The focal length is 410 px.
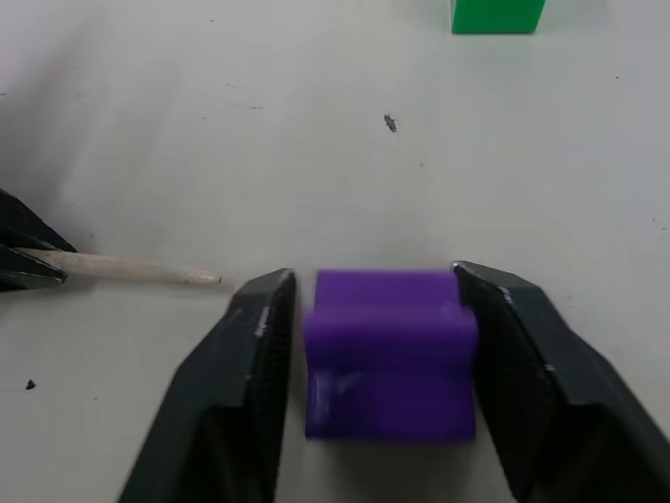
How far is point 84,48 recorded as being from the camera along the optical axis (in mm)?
159

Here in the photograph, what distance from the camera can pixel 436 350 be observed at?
76mm

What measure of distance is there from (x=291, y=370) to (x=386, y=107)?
0.09m

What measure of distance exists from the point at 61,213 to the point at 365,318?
0.10 meters

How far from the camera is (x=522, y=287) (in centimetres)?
7.4

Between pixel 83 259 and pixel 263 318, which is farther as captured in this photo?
pixel 83 259

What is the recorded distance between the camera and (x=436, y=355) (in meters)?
0.08

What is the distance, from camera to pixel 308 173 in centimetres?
12.1

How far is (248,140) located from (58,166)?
0.203 ft

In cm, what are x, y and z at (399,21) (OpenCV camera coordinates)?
(2.4, -8.4, 15.1)

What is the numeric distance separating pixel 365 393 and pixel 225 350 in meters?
0.03

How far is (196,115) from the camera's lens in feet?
0.45

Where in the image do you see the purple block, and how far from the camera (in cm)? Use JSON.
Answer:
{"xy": [388, 353], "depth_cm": 7.6}

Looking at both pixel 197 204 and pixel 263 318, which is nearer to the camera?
pixel 263 318

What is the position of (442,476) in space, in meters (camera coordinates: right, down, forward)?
(0.022, 0.046, 0.082)

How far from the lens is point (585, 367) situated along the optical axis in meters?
0.06

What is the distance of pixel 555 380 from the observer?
0.193 feet
